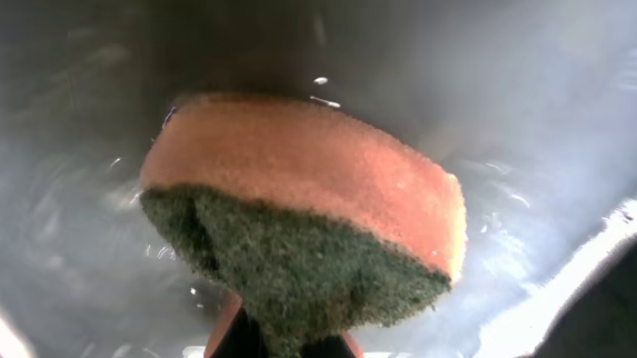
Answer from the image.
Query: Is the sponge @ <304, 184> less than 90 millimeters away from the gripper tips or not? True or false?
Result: True.
